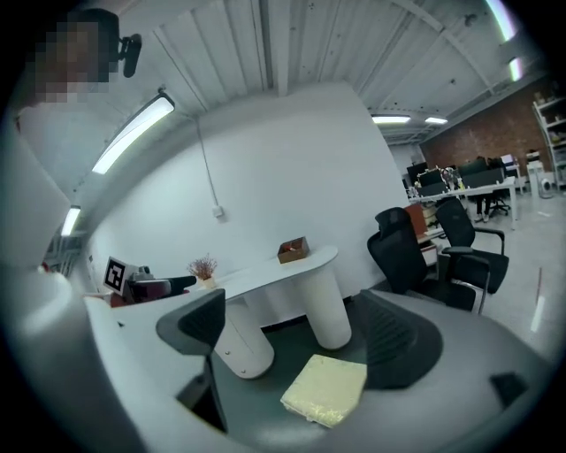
Pixel (167, 165) has a depth from the camera of 117.3cm.
Pixel (169, 209) has a depth from the camera of 116.7cm.
Pixel (264, 149) has a depth from the camera of 119.6cm.
Pixel (348, 163) has a depth from the camera of 121.4cm.
Pixel (173, 256) has a depth from the camera of 116.3cm.
Pixel (302, 272) has a depth from the camera of 65.0cm.
